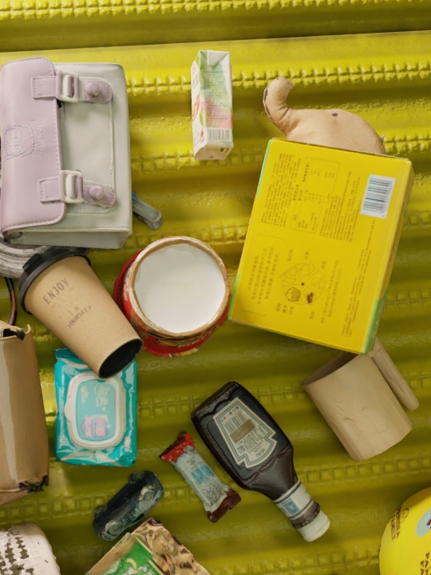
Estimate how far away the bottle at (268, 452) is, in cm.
83.5
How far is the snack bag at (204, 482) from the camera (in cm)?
83.4
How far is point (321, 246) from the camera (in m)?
0.769
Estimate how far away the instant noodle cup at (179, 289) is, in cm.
82.1
